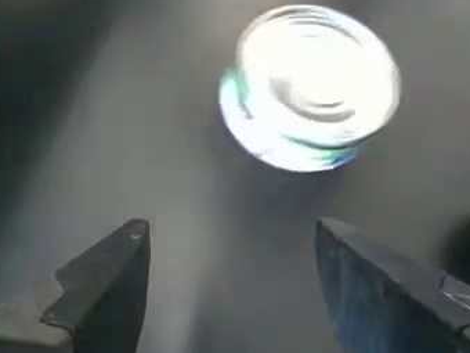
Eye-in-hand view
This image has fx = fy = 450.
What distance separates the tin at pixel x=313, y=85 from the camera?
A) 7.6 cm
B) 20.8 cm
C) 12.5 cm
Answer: B
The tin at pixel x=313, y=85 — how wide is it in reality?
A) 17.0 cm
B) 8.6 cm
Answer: B
